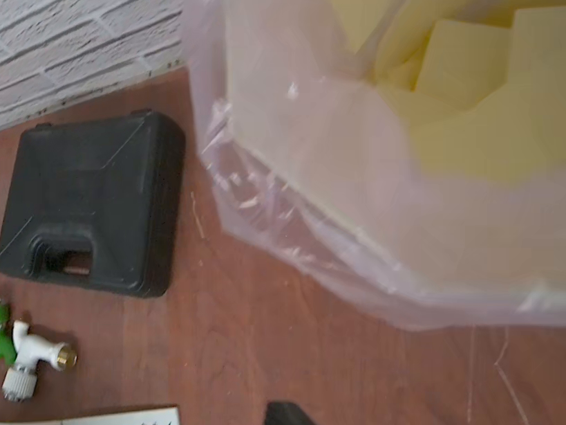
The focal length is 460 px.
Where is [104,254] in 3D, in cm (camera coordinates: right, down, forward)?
(-18.8, 4.4, 47.7)

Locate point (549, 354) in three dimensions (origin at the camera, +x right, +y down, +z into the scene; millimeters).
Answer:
(171, 89, 421)

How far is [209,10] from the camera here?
0.196 m

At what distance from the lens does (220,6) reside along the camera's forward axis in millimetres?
197

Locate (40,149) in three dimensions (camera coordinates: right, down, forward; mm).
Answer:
(-306, -74, 539)

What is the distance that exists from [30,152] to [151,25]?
0.732 feet

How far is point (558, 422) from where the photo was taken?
0.412 metres

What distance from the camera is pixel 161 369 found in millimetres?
503

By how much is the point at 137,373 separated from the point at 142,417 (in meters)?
0.041

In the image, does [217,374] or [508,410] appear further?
[217,374]

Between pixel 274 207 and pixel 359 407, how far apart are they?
0.300m

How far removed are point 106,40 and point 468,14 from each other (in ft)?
1.255

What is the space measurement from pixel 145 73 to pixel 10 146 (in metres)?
0.272

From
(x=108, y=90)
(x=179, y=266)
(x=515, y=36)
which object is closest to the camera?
(x=515, y=36)

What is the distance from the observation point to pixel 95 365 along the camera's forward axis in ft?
1.741

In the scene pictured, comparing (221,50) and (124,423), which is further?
(124,423)

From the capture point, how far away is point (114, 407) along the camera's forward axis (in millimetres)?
512

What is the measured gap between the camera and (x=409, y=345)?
44.5cm

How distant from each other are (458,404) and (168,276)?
257 mm

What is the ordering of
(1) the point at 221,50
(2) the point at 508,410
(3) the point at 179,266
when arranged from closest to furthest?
1. (1) the point at 221,50
2. (2) the point at 508,410
3. (3) the point at 179,266

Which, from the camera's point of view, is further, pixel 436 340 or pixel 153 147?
pixel 153 147

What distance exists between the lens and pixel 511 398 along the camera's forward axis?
0.421 metres

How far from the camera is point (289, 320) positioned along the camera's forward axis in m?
0.474
